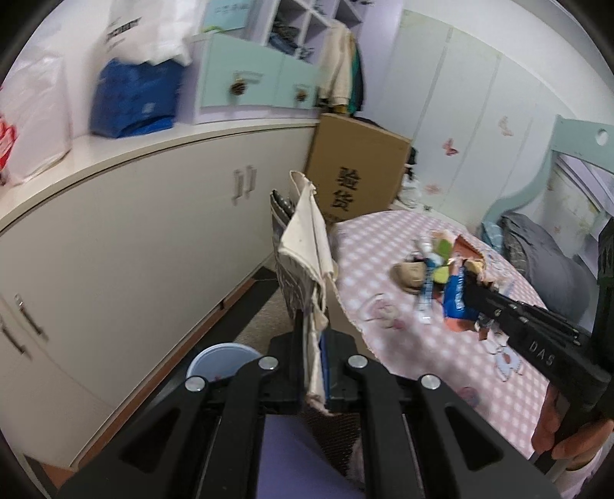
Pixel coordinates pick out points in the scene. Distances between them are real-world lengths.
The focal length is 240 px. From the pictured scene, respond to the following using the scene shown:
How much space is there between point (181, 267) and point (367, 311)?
0.589 meters

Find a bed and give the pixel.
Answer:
(545,257)

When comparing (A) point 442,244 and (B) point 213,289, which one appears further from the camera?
(B) point 213,289

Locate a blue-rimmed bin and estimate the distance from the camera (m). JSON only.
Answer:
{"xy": [219, 363], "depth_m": 0.654}

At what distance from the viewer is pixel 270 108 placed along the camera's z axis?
0.815m

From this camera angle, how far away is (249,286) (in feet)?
3.814

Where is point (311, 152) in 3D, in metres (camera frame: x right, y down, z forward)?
(0.017, -0.515, 1.103)

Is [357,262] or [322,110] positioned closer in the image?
[357,262]

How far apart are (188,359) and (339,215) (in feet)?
3.220

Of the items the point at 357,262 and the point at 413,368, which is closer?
the point at 413,368

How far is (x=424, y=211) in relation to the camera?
59.52 inches

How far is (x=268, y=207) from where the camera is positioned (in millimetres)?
1005

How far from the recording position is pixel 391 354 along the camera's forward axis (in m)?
0.209

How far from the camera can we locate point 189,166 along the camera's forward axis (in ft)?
1.641

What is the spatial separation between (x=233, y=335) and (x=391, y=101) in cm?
174.0

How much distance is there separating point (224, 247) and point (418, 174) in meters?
1.446

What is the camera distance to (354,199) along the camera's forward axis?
113.1cm

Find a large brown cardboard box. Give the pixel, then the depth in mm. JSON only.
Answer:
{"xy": [357, 169], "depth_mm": 1051}

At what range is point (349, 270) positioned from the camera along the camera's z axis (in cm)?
29.8

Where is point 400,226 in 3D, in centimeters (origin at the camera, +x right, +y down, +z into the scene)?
(18.1, -5.9, 44.2)
